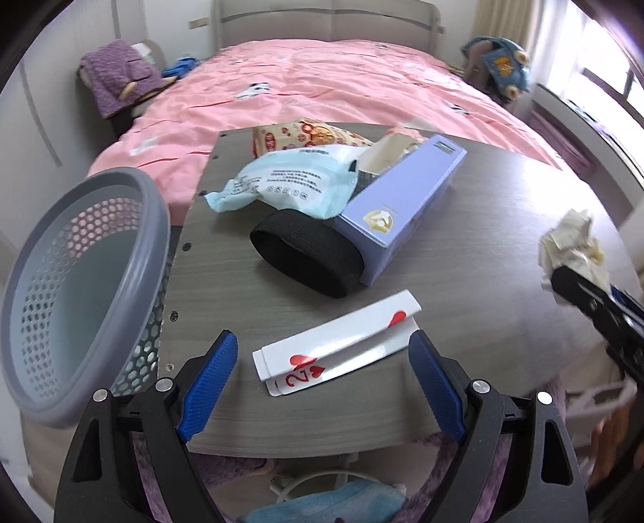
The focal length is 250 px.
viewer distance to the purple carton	13 centimeters
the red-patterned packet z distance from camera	19 centimeters
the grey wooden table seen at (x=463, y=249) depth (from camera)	17 centimeters
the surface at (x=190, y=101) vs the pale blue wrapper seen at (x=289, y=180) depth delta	39 centimeters
